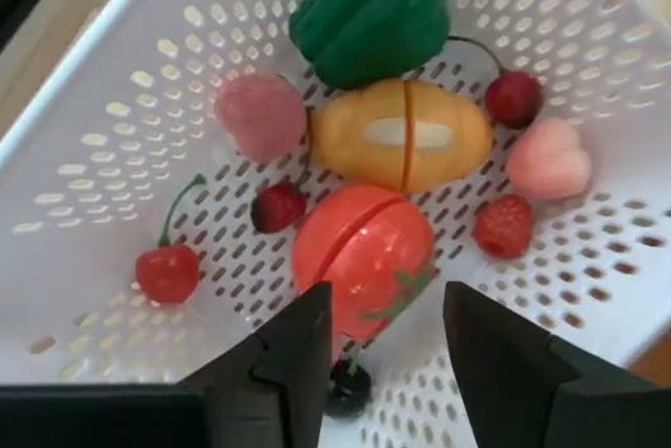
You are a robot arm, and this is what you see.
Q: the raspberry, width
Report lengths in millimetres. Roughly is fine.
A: 22 mm.
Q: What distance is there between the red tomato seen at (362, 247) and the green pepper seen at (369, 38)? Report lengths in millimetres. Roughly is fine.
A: 70 mm.
